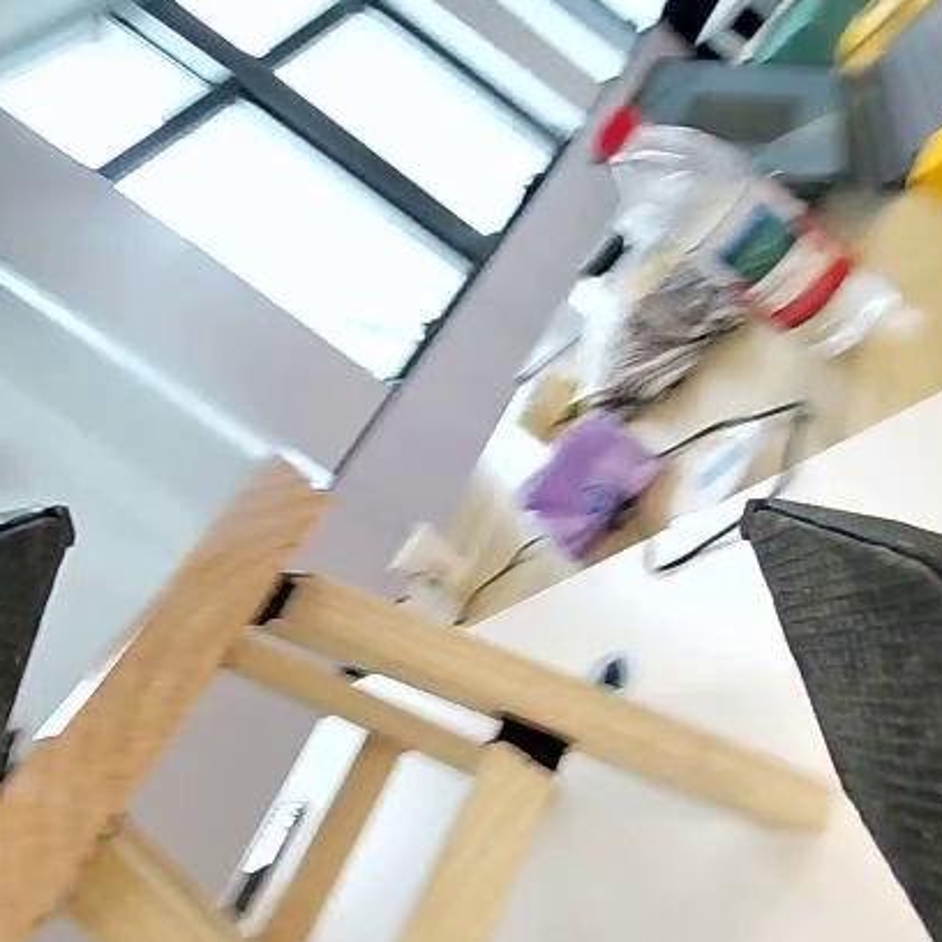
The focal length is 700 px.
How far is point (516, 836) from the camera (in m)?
0.232
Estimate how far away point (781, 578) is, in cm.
8.9
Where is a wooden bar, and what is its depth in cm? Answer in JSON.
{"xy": [333, 619], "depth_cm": 23.7}
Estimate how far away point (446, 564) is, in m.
0.983
